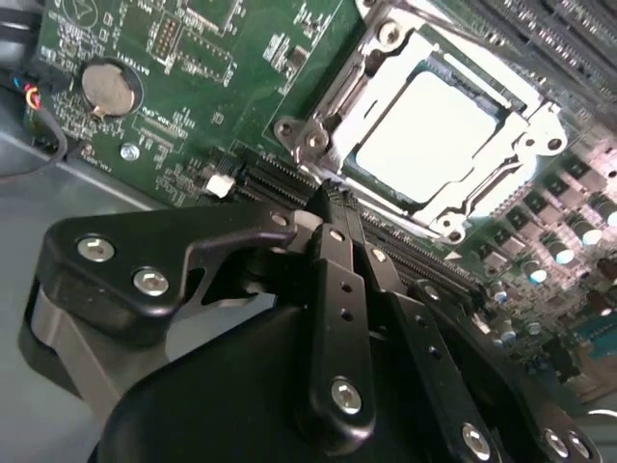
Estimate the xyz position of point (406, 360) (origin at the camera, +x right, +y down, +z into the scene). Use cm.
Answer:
(2.1, 2.8, 8.1)

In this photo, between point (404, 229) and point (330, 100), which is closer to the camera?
point (330, 100)

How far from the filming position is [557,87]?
0.463 feet

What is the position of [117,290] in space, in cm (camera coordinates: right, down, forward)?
(-3.2, 1.0, 6.5)

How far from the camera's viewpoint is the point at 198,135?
0.161 meters

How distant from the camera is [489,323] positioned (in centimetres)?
19.1

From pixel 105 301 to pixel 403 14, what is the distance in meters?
0.125

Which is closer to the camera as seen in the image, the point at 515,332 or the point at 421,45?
the point at 421,45

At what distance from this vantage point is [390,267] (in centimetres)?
12.0

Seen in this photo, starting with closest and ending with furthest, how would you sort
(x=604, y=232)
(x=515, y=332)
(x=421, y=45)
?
(x=421, y=45) → (x=604, y=232) → (x=515, y=332)

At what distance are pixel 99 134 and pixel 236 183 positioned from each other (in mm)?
63

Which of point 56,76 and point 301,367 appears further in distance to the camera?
point 56,76

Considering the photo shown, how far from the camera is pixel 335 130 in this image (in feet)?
0.488

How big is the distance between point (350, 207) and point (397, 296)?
5.2 cm

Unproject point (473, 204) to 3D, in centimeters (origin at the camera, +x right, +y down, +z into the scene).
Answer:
(7.3, -1.1, 16.7)

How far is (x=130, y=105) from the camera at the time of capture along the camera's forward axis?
14.9cm

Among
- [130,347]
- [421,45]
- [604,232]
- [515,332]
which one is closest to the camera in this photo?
[130,347]

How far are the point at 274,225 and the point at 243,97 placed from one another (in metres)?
0.069

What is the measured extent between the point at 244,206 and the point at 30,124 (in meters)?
0.119

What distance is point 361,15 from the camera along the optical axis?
0.435 ft

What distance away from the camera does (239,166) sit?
0.509 ft

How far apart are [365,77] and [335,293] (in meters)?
0.087

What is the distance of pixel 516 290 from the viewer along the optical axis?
7.85 inches
